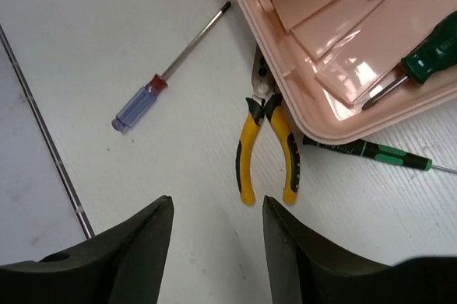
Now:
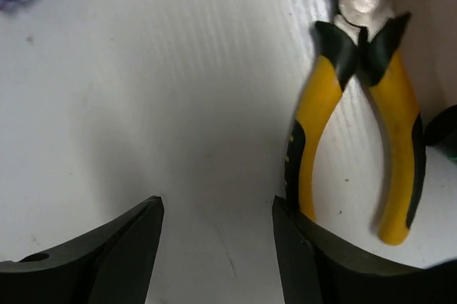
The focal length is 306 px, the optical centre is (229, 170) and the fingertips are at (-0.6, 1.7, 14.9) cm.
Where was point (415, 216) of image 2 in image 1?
[299, 184]
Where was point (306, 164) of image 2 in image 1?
[243, 159]
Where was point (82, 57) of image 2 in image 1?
[154, 143]
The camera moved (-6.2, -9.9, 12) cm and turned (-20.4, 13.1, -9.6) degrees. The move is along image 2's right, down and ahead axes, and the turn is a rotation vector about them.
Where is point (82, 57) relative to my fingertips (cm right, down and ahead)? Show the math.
Same point in image 1: (154, 143)
Lens distortion: small
Without the rotation = (154, 143) rotated by (20.4, -13.1, 9.6) degrees = (77, -6)
Shift in y = -6 - 57 = -63 px
Pixels from centre = -6 - 170 = -176 px
Depth = (focal length * move down - pixels from centre * move ahead) / shift = (306 * (-9.9) - (-176) * 12) / (-63) = (-3029.4 - (-2112)) / (-63) = -917.4 / (-63) = 14.6 cm
Right of the camera = (x - centre x) * depth / focal length = (82 - 229) * 14.6 / 306 = -7.0 cm
Down from the camera = (y - centre y) * depth / focal length = (57 - 170) * 14.6 / 306 = -5.4 cm
Offset = (right, down, depth) - fingertips = (-7.0, -5.4, 14.6) - (-0.6, 1.7, 14.9) = (-6.4, -7.1, -0.3) cm
Is that point where the fingertips would close? no
